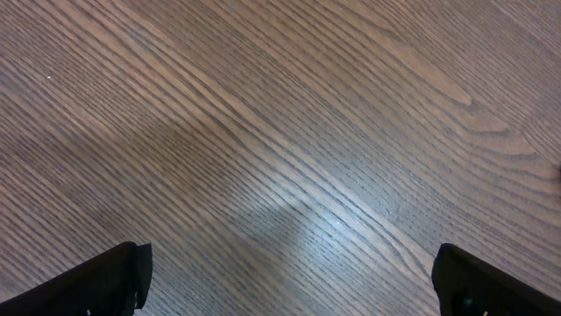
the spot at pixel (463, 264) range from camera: 78 mm
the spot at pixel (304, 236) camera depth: 185 mm
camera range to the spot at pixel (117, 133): 175 mm
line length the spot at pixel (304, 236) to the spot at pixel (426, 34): 187 mm
